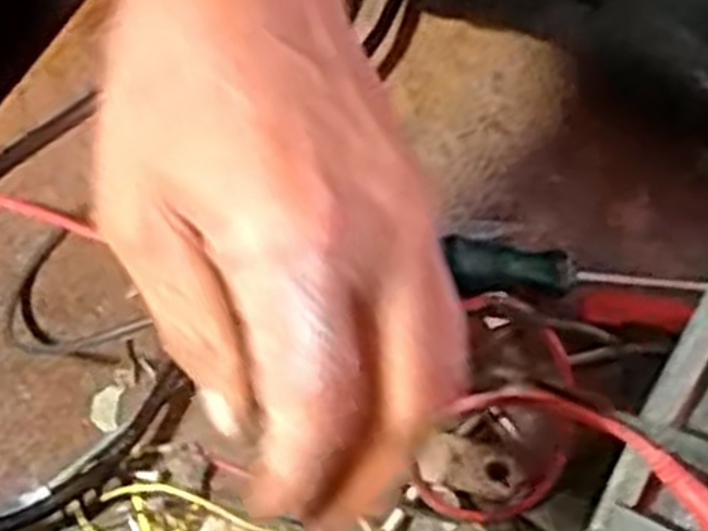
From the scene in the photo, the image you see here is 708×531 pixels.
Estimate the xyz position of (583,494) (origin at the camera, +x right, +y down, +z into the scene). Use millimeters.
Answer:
(76, 77, 375)

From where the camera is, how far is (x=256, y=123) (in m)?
0.261

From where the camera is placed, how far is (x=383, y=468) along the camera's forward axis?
279 millimetres

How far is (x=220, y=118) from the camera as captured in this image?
10.31 inches

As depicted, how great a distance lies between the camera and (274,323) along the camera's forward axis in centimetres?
25.4

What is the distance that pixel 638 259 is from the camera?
1.431ft

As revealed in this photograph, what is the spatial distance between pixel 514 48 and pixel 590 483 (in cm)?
20.0

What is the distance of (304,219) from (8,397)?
19.5 centimetres

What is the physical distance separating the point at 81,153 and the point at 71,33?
6.7 centimetres

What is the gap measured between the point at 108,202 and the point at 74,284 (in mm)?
151

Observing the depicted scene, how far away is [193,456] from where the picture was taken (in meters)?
0.387

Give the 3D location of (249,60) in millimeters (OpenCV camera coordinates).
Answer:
(-25, -48, 268)

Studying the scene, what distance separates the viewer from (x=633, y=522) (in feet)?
1.061

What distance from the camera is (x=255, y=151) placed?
258 millimetres

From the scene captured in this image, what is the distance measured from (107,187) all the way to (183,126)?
31 millimetres

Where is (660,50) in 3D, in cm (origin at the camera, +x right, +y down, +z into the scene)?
(10.9, -7.6, 42.4)

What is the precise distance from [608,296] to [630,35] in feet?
0.317

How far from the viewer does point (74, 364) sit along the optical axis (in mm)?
405
